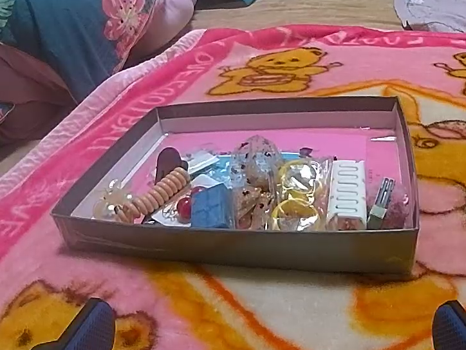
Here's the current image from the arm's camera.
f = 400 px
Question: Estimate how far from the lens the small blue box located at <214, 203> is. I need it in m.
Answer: 0.293 m

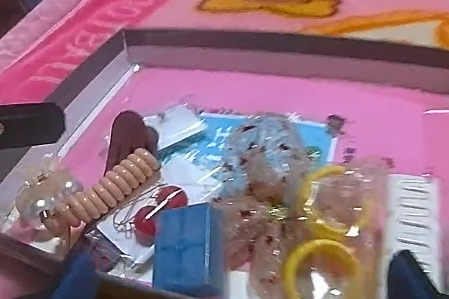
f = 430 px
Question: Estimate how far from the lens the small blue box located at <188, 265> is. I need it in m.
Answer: 0.181 m

